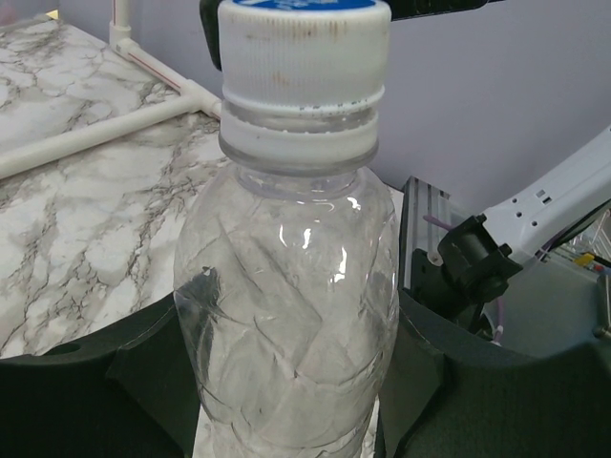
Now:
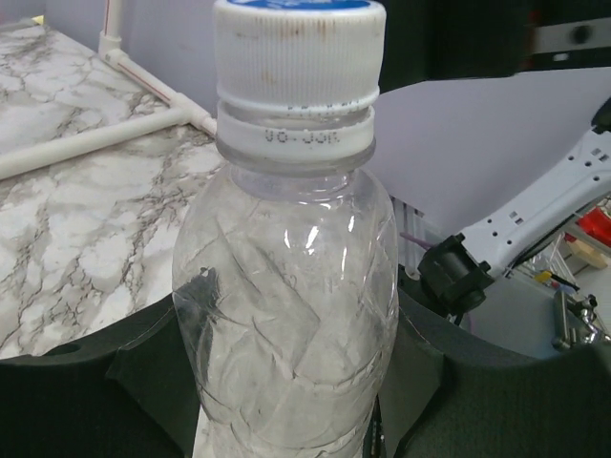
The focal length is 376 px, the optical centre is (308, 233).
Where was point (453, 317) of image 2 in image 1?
[474, 305]
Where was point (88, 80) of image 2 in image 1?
[99, 72]
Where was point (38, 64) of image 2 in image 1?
[50, 59]
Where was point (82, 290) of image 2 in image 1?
[87, 284]
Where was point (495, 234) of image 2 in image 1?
[519, 214]
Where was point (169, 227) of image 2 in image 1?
[177, 217]
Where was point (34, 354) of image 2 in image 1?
[37, 351]
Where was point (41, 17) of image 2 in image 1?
[55, 12]
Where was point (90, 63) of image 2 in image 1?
[101, 55]
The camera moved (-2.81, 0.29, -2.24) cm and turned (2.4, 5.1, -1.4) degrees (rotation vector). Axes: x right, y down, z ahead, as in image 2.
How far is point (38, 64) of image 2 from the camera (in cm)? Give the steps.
Match in image 1: (50, 59)
Lens distortion: small
Without the rotation = (50, 59) rotated by (-2.4, -5.1, 1.4) degrees = (8, 60)
Parallax in x = 8 - 38 = -30 px
Pixels from centre = 8 - 308 = -300 px
Depth = (focal length · move right - pixels from centre · move ahead) / parallax = (376 · (-2.81) - (-300) · (-2.24)) / (-30) = (-1056.56 - 672) / (-30) = -1728.56 / (-30) = 57.6 cm
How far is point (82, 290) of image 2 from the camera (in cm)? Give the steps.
Match in image 1: (87, 284)
Lens distortion: small
Without the rotation = (87, 284) rotated by (-2.4, -5.1, 1.4) degrees = (36, 297)
Parallax in x = 36 - 82 = -46 px
Pixels from centre = 36 - 308 = -272 px
Depth = (focal length · move right - pixels from centre · move ahead) / parallax = (376 · (-2.81) - (-272) · (-2.24)) / (-46) = (-1056.56 - 609.28) / (-46) = -1665.84 / (-46) = 36.2 cm
